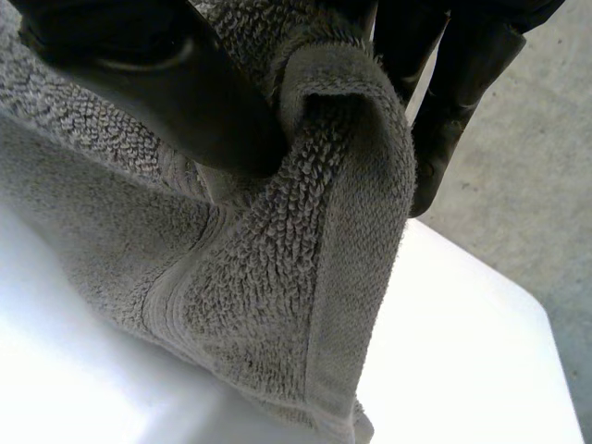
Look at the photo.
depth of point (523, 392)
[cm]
Point (523, 392) appears at a camera distance of 51.5 cm.
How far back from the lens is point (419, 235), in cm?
The estimated depth of point (419, 235) from the camera is 68.1 cm.
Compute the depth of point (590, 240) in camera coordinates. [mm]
Point (590, 240) is at a depth of 622 mm.
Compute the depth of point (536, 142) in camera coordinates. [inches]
Measured from the camera, point (536, 142) is 24.1 in away.
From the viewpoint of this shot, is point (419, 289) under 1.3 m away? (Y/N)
Y
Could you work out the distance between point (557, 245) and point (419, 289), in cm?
Point (557, 245) and point (419, 289) sit about 28.5 cm from each other.
